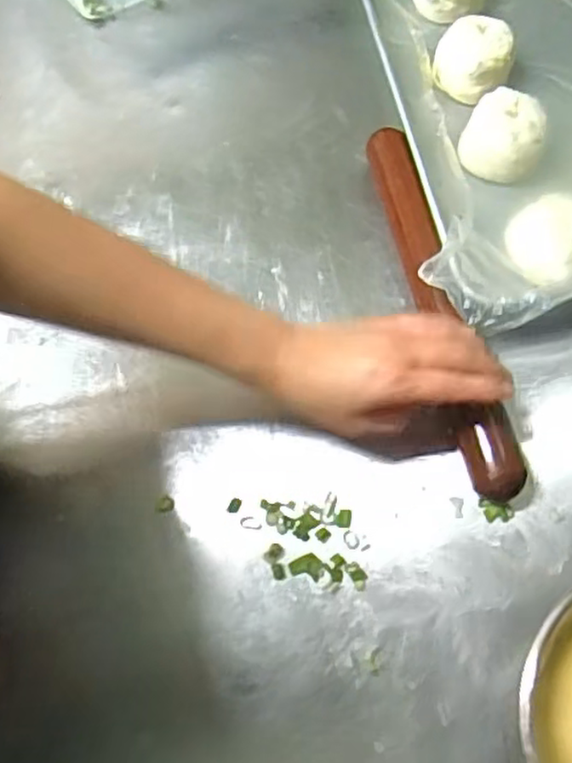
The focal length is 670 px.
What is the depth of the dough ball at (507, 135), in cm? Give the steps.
Edge pixels: (526, 93), (484, 182)
True size ~ 8.7 cm
Size in the image = sqrt((526 - 484)**2 + (182 - 93)**2) = 98 px
Depth = focal length * true size / size in the image = 670 * 8.7 / 98 = 59.5 cm
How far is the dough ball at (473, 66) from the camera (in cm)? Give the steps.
Edge pixels: (473, 14), (473, 107)
True size ~ 8.8 cm
Size in the image = 107 - 14 = 93 px
Depth = focal length * true size / size in the image = 670 * 8.8 / 93 = 63.4 cm
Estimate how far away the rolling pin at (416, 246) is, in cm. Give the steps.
Edge pixels: (376, 132), (508, 503)
True size ~ 31.4 cm
Size in the image = sqrt((508 - 376)**2 + (503 - 132)**2) = 394 px
Depth = focal length * true size / size in the image = 670 * 31.4 / 394 = 53.4 cm
